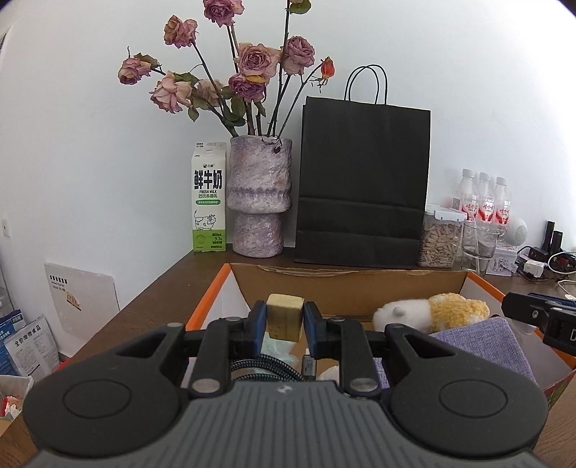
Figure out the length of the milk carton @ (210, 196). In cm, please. roughly 23.4 cm
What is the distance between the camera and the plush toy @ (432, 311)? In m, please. roughly 0.256 m
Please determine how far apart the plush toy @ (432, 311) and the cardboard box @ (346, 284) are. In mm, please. roughly 111 mm
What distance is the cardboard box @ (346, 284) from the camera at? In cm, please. roughly 32.0 cm
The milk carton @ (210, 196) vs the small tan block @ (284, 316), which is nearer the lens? the small tan block
